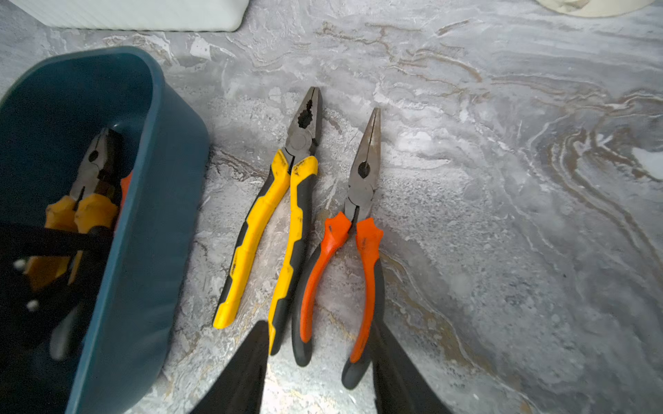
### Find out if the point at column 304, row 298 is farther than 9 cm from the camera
yes

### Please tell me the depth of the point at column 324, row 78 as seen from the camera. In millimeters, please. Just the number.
197

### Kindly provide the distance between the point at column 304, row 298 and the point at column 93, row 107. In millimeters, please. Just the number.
258

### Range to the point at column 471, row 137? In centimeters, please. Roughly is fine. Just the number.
16

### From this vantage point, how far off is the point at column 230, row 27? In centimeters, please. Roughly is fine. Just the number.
23

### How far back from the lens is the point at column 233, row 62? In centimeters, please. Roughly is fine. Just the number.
23

